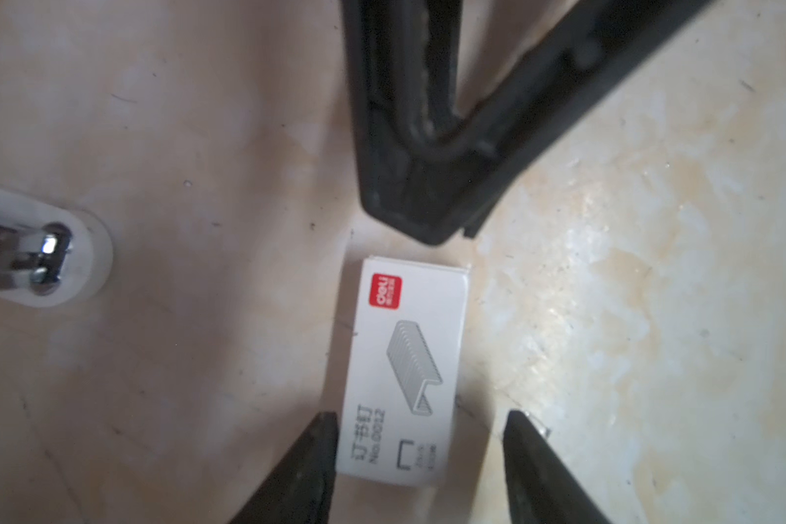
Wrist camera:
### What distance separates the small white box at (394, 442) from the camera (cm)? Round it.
9

